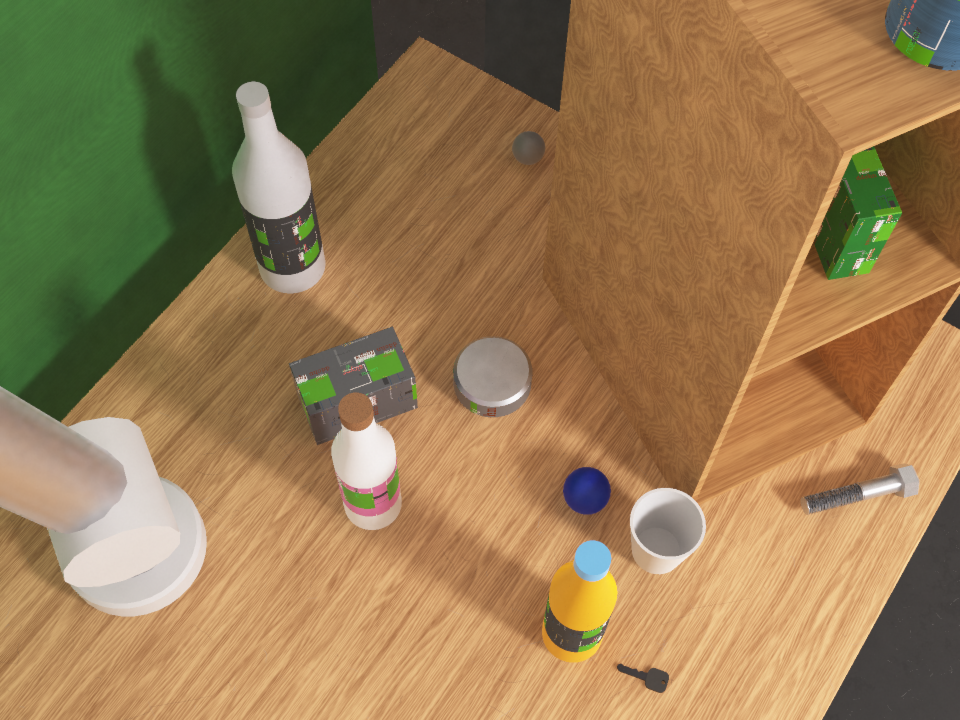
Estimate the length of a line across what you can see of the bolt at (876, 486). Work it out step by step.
True size: about 12.5 cm
Endpoints: (801, 506), (917, 476)
Size in the image = sqrt((917 - 801)^2 + (506 - 476)^2) = 120 px
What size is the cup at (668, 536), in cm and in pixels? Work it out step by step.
True size: about 8.1 cm
Endpoints: (668, 488), (668, 571)
Size in the image = 571 - 488 = 83 px
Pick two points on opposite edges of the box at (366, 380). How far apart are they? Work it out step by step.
True size: about 11.9 cm
Endpoints: (301, 405), (409, 364)
Size in the image = sqrt((409 - 301)^2 + (405 - 364)^2) = 116 px
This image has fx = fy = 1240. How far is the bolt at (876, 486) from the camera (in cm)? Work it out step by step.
Depth = focal length * true size / size in the image = 1240 * 12.5 / 120 = 129.2 cm
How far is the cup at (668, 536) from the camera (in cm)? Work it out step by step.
Depth = focal length * true size / size in the image = 1240 * 8.1 / 83 = 121.0 cm
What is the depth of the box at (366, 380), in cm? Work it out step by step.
Depth = focal length * true size / size in the image = 1240 * 11.9 / 116 = 127.2 cm
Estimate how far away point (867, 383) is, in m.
1.298
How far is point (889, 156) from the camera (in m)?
1.100
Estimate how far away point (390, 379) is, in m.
1.278
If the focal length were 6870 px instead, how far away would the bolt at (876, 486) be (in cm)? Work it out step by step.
Depth = focal length * true size / size in the image = 6870 * 12.5 / 120 = 715.6 cm
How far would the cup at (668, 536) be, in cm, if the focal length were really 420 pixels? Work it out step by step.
Depth = focal length * true size / size in the image = 420 * 8.1 / 83 = 41.0 cm
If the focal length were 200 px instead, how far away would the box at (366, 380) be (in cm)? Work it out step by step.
Depth = focal length * true size / size in the image = 200 * 11.9 / 116 = 20.5 cm
